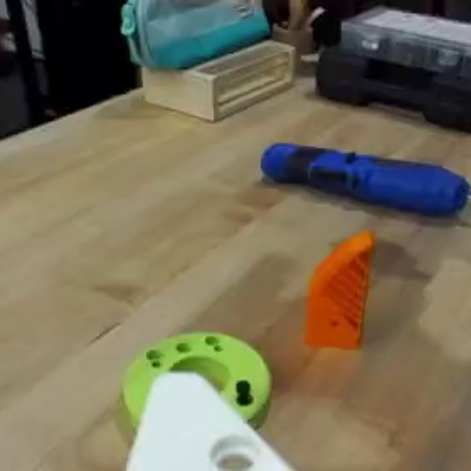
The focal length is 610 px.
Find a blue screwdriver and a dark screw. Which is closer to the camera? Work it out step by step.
Blue screwdriver: pixel (391, 184), depth ≈ 57.8 cm
Dark screw: pixel (244, 397), depth ≈ 36.4 cm
Comparison: 36.4 < 57.8
Answer: dark screw
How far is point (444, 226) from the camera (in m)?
0.583
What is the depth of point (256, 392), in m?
0.366
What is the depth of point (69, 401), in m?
0.377
